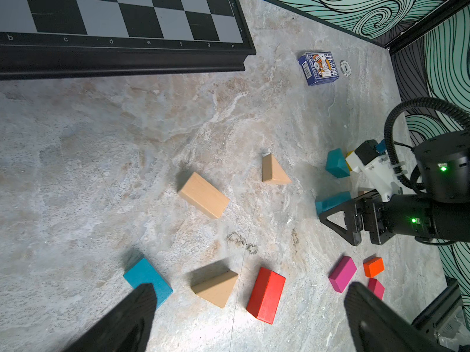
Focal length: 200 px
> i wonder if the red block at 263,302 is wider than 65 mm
no
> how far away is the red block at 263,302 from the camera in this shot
264 mm
